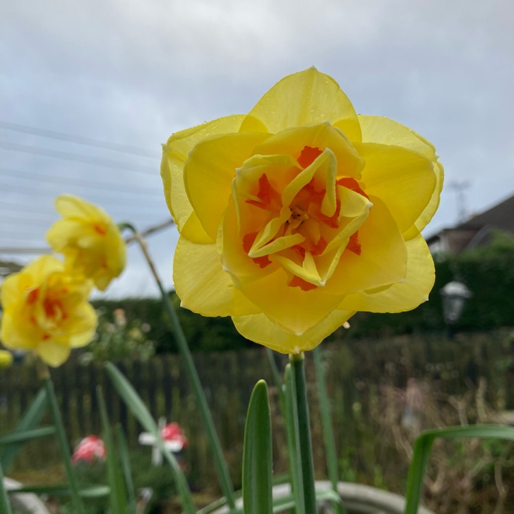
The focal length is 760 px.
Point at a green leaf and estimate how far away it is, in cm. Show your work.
Pixel: (66, 490)
Opposite edges: (9, 489), (109, 491)
Apparent span = sqrt((109 - 9)^2 + (491 - 489)^2) = 100 px
Real span: about 5.9 cm
Distance = focal length * real span / apparent span = 760 * 5.9 / 100 = 44.8 cm
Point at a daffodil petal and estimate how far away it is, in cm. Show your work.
Pixel: (284, 337)
Opposite edges: (240, 333), (353, 314)
Apparent span = sqrt((353 - 240)^2 + (333 - 314)^2) = 115 px
Real span: about 3.9 cm
Distance = focal length * real span / apparent span = 760 * 3.9 / 115 = 25.8 cm
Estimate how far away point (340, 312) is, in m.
0.263
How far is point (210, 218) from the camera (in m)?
0.262
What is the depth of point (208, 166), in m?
0.260
